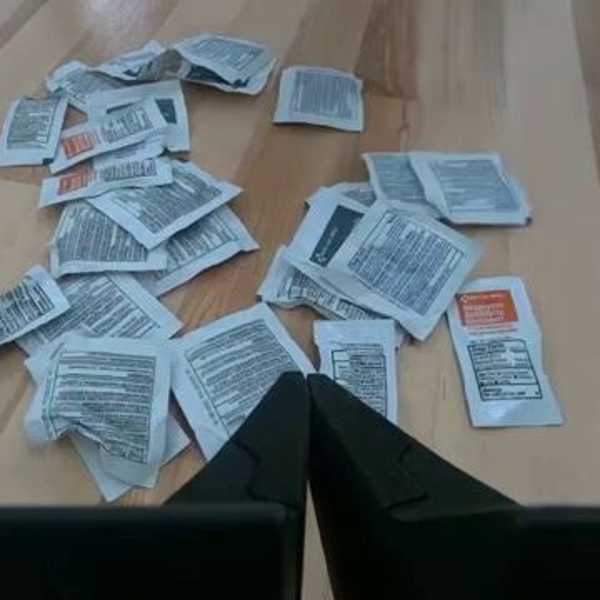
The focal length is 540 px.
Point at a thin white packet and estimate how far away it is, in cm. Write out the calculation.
Location: (355, 342)
Endpoints: (320, 371), (397, 371)
Apparent size = 397 - 320 = 77 px
Real size ≈ 2.9 cm
Depth = focal length * real size / apparent size = 540 * 2.9 / 77 = 20.3 cm
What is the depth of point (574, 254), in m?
0.236
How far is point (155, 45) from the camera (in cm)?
33.5
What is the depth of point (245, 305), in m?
0.220
